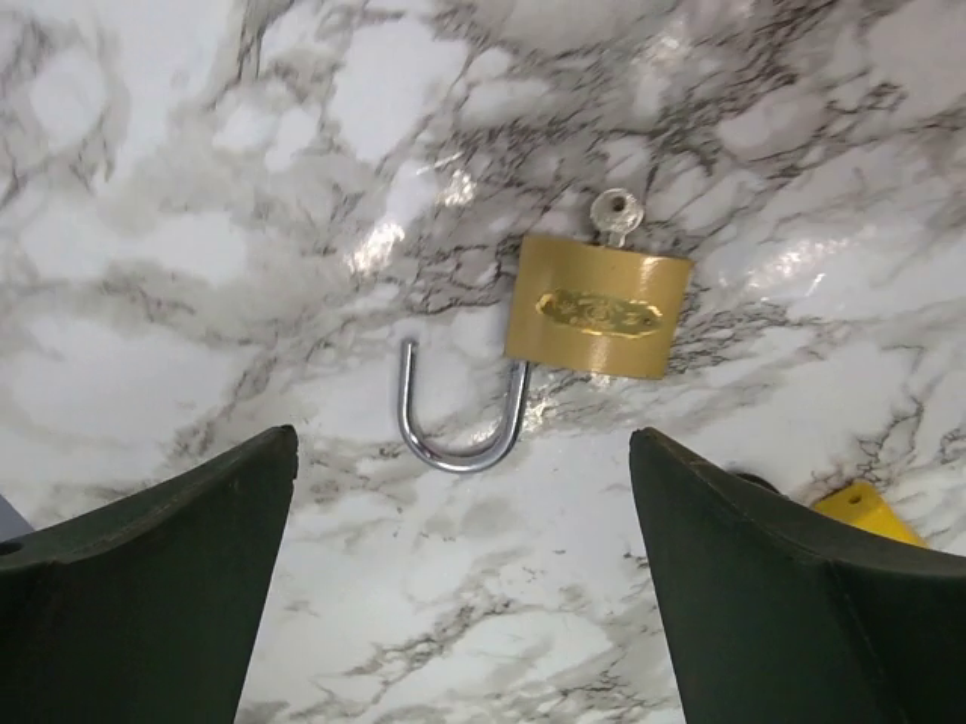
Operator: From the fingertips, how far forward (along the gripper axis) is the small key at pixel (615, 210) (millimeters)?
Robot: 117 mm
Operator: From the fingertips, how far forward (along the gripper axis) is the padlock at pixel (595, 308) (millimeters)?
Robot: 85 mm
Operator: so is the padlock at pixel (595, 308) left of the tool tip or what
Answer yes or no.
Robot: no
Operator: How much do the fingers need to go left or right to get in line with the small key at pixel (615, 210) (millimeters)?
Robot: right 57 mm
